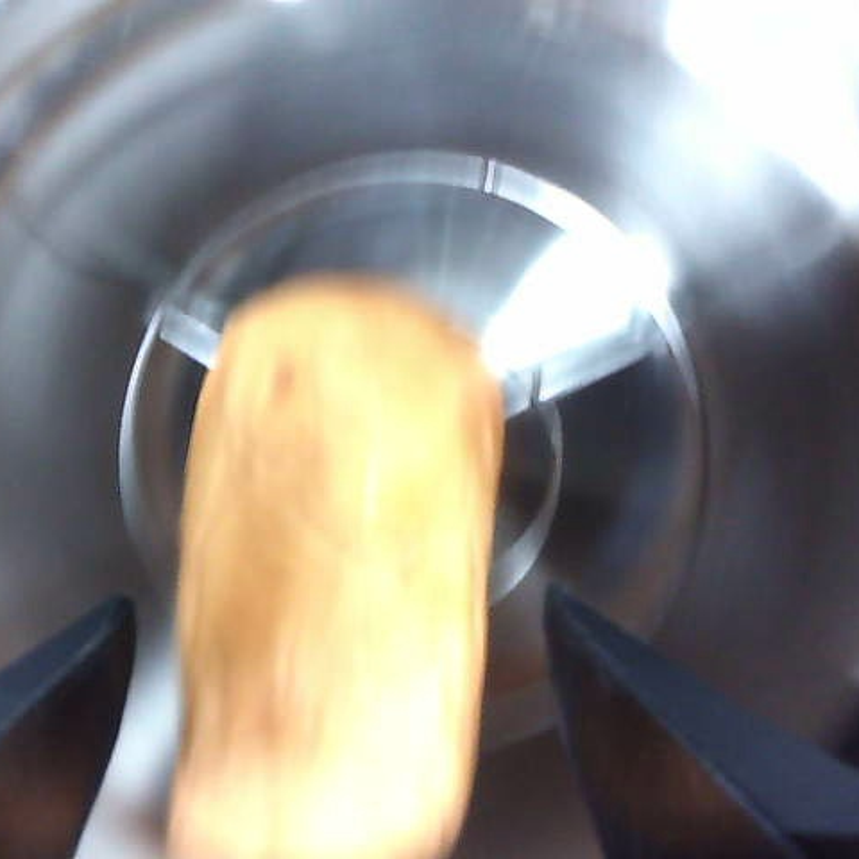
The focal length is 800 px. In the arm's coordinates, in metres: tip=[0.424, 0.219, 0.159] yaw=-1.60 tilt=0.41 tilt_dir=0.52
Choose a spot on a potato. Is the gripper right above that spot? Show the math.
Potato: pixel (342, 573)
Spot straight below the gripper: (344, 620)
Offset right in the image: about 0.004 m
Offset up in the image: about 0.011 m
Image right, in the arm's axes = (cos(yaw), sin(yaw)) = (cos(-1.60), sin(-1.60)) = (-0.029, -1.000)
Image up, in the arm's axes = (-sin(yaw), cos(yaw)) = (1.000, -0.029)
Move = offset right * image right + offset up * image up = 0.004 * (-0.029, -1.000) + 0.011 * (1.000, -0.029) = (0.011, -0.004) m
Goal = tip + move = (0.424, 0.219) + (0.011, -0.004) = (0.435, 0.215) m
Length of the move = sqrt(0.011^2 + (-0.004)^2) = 0.012 m
Lined up (within 0.02 m)? 0.012 < 0.02, so yes
